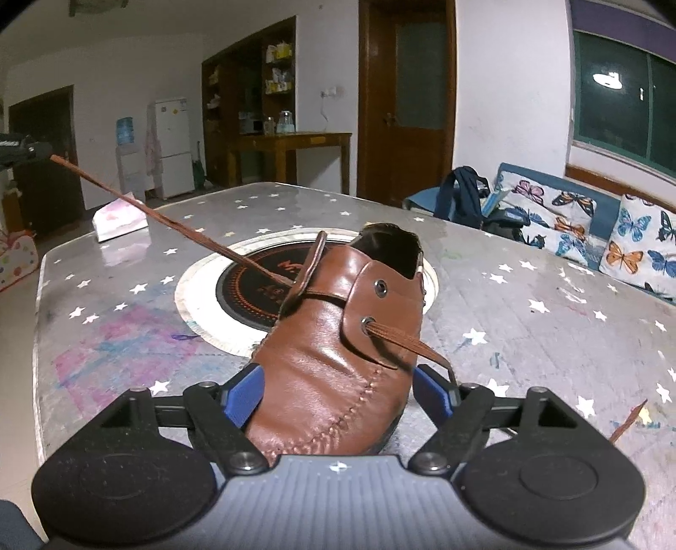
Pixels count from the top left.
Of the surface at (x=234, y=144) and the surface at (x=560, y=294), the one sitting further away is the surface at (x=234, y=144).
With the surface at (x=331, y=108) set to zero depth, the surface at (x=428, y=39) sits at -2 ft.
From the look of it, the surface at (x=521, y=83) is 4 ft from the camera.
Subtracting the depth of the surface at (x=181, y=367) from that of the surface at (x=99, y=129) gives 9 ft.
